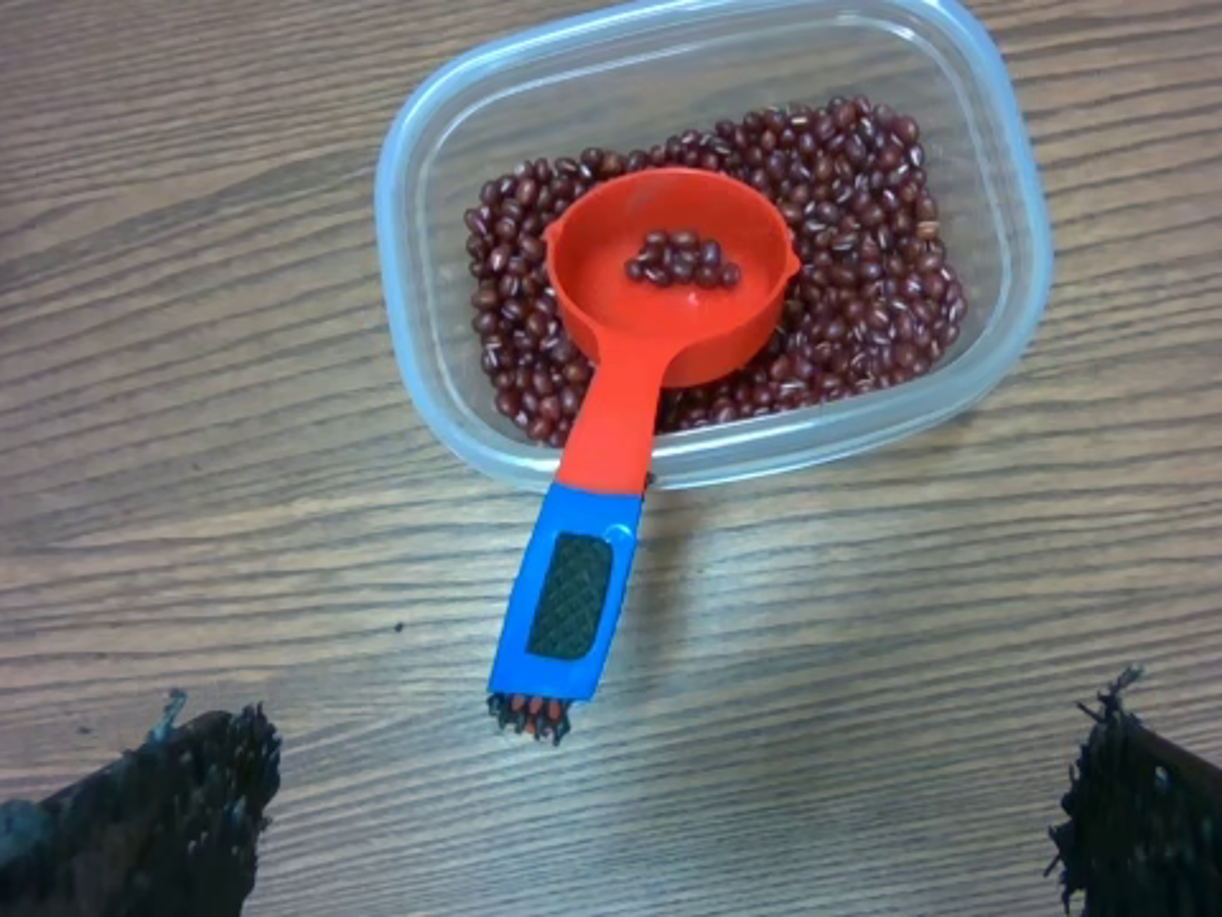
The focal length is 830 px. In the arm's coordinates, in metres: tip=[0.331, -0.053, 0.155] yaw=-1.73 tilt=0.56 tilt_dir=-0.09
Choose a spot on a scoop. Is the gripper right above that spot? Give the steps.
Scoop: at (553, 653)
Going straight down, the gripper lands at: (703, 636)
Offset right in the image ≈ -0.028 m
Offset up in the image ≈ 0.004 m
Image right, in the arm's axes = (cos(yaw), sin(yaw)) = (cos(-1.73), sin(-1.73)) = (-0.159, -0.987)
Image up, in the arm's axes = (-sin(yaw), cos(yaw)) = (0.987, -0.159)
Move = offset right * image right + offset up * image up = -0.028 * (-0.159, -0.987) + 0.004 * (0.987, -0.159) = (0.008, 0.027) m
New position = tip + move = (0.331, -0.053) + (0.008, 0.027) = (0.339, -0.026) m
Length of the move = sqrt(0.008^2 + 0.027^2) = 0.028 m
Lined up (within 0.02 m)? 0.028 >= 0.02, so no
